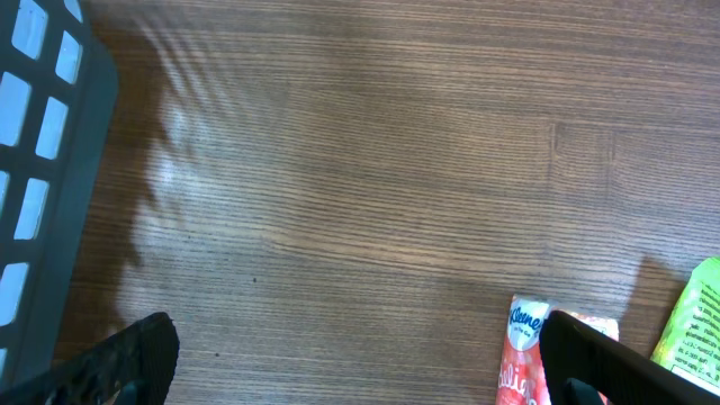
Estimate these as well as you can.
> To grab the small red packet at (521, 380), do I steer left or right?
right
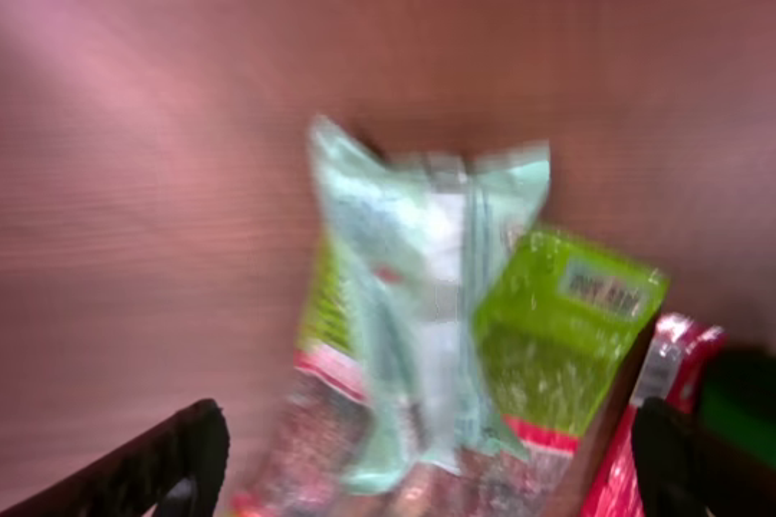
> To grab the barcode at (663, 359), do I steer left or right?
right
